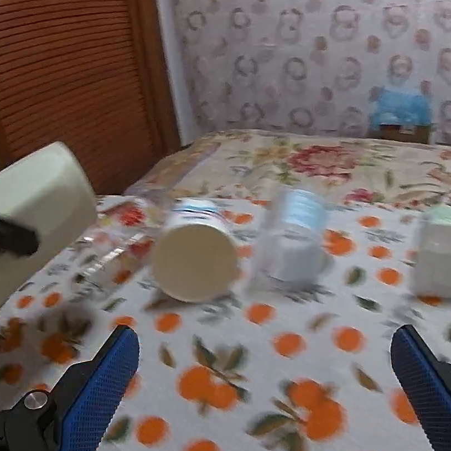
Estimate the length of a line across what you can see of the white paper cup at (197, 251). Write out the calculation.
Physical span: about 6.4 cm
Edge pixels: (160, 234), (237, 270)
Span in the image = sqrt((237 - 160)^2 + (270 - 234)^2) = 85 px
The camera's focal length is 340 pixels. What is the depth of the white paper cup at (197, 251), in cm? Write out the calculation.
Distance from the camera = focal length * physical span / span in the image = 340 * 6.4 / 85 = 25.6 cm
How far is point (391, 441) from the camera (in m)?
0.155
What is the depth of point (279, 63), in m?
1.939
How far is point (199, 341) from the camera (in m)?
0.237
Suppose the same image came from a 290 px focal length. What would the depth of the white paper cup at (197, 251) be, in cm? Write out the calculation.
Distance from the camera = focal length * physical span / span in the image = 290 * 6.4 / 85 = 21.8 cm
